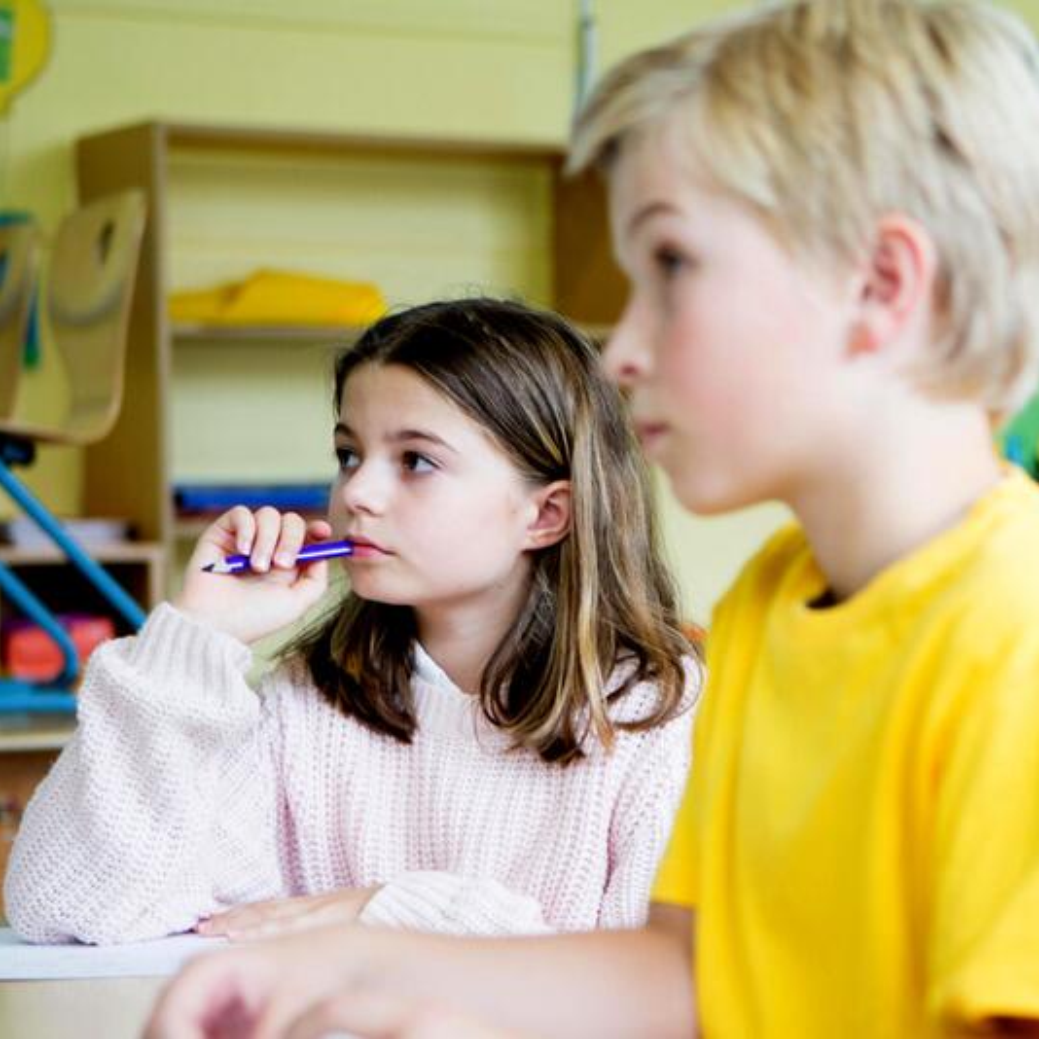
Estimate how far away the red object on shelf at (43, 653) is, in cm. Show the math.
Opposite edges: (1, 646), (117, 635)
Actual size ≈ 23.7 cm
Size in the image = √((117 − 1)² + (646 − 635)²) = 117 px
Focal length ≈ 2190 px
Depth = focal length × actual size ÷ size in the image = 2190 × 23.7 ÷ 117 = 443.6 cm
